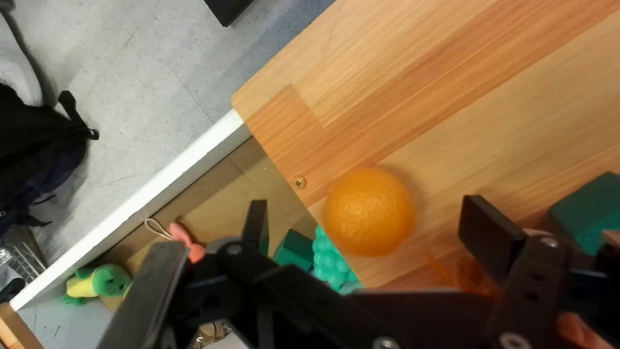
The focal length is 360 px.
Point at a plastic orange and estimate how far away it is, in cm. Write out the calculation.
Pixel: (368, 212)
Edges: (323, 206), (415, 217)
Span in the image = √((415 - 323)² + (217 - 206)²) = 93 px
Real span ≈ 4.2 cm
Distance = focal length × real span / span in the image = 360 × 4.2 / 93 = 16.3 cm
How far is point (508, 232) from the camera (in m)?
0.13
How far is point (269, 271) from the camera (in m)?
0.10
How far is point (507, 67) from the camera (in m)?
0.15
